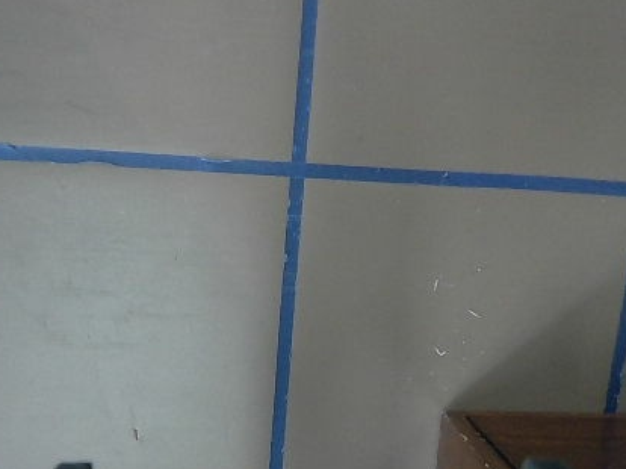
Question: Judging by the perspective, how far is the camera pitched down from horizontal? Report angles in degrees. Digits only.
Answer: 83

